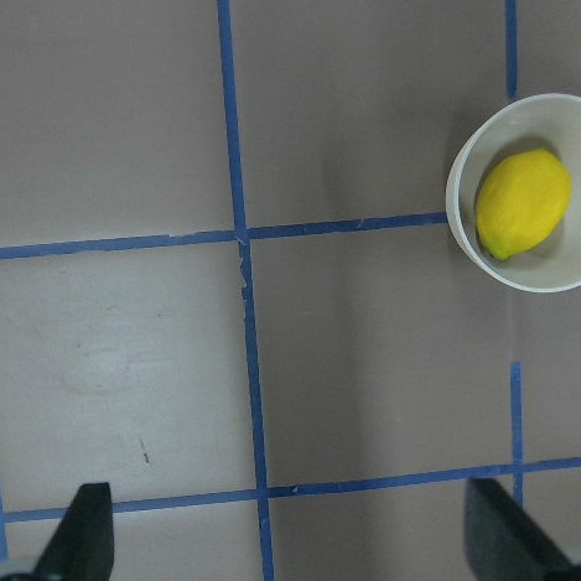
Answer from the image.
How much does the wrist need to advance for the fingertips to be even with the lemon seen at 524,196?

about 29.9cm

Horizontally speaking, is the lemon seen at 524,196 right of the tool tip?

yep

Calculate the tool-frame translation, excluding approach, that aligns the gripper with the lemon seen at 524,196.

20.6cm to the right, 9.4cm up

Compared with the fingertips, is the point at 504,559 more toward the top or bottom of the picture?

bottom

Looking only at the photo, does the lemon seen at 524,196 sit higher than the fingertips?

yep

